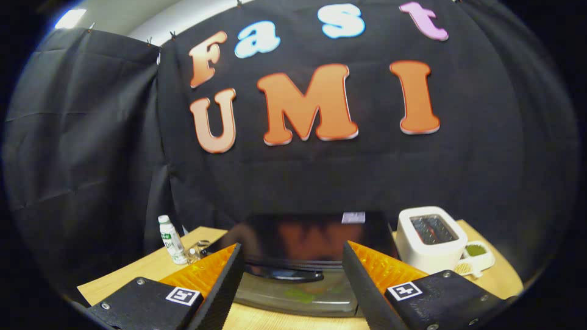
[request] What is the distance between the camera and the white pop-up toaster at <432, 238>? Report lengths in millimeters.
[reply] 278 mm
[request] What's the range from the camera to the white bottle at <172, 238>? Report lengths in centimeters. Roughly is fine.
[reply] 46 cm
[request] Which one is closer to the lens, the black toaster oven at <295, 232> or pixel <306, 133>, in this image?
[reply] the black toaster oven at <295, 232>
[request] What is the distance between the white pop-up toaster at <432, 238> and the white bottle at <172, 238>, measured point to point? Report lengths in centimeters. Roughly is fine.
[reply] 64 cm
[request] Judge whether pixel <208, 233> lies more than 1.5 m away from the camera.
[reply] no
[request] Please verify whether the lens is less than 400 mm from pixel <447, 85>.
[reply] no
